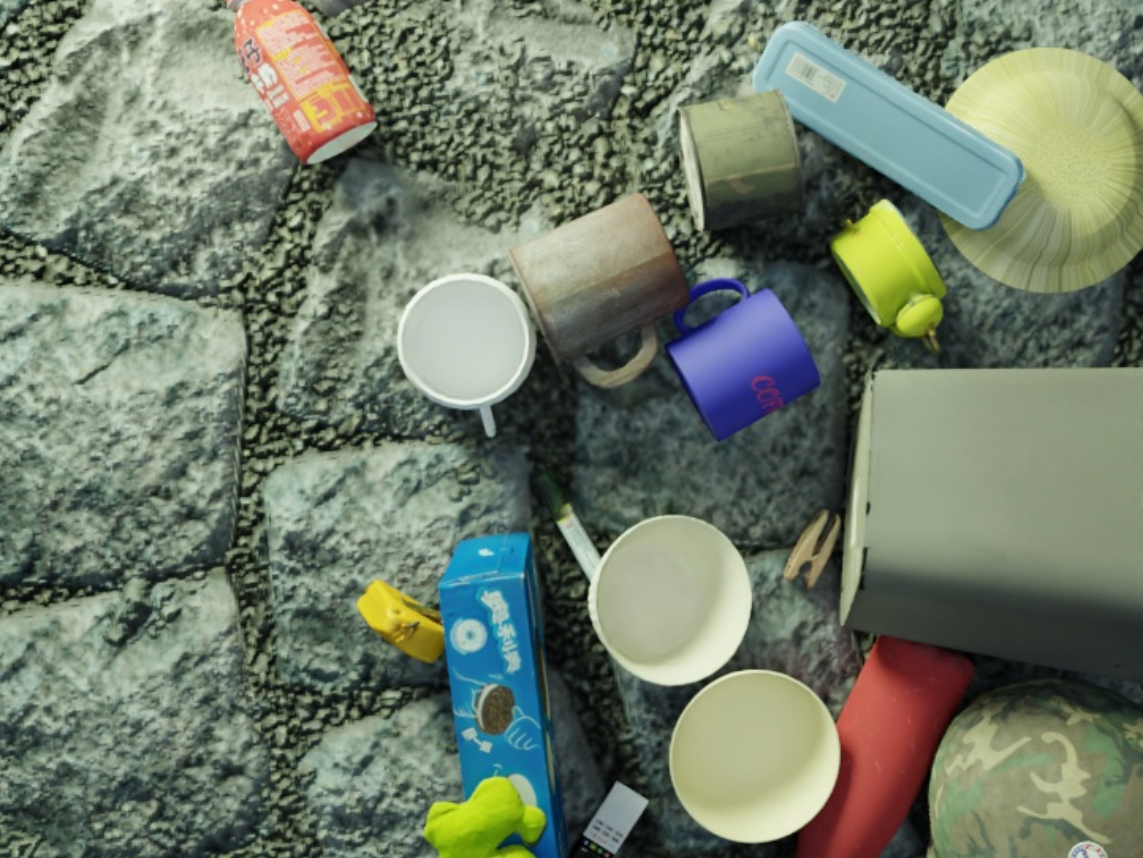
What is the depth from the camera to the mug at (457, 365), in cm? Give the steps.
Edges: (499, 280), (431, 400)
Real span across the view ~ 9.6 cm
Span in the image = sqrt((499 - 431)**2 + (400 - 280)**2) = 138 px
Focal length ~ 1450 px
Depth = focal length * real span / span in the image = 1450 * 9.6 / 138 = 100.9 cm
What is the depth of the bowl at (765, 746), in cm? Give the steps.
Edges: (754, 670), (754, 844)
Real span across the view ~ 12.3 cm
Span in the image = 844 - 670 = 174 px
Depth = focal length * real span / span in the image = 1450 * 12.3 / 174 = 102.5 cm
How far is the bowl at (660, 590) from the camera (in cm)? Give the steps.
Edges: (669, 515), (669, 686)
Real span across the view ~ 12.0 cm
Span in the image = 686 - 515 = 171 px
Depth = focal length * real span / span in the image = 1450 * 12.0 / 171 = 101.8 cm
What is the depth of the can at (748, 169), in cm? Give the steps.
Edges: (729, 97), (753, 221)
Real span across the view ~ 8.9 cm
Span in the image = sqrt((753 - 729)**2 + (221 - 97)**2) = 126 px
Depth = focal length * real span / span in the image = 1450 * 8.9 / 126 = 102.4 cm
